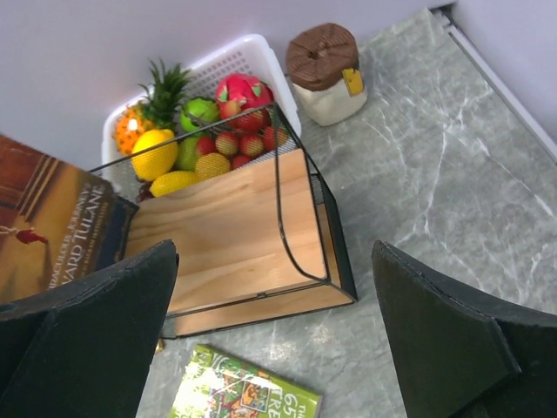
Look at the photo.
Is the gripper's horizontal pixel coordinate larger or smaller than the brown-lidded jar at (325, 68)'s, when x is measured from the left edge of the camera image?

smaller

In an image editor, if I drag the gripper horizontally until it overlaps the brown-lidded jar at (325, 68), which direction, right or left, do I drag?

right

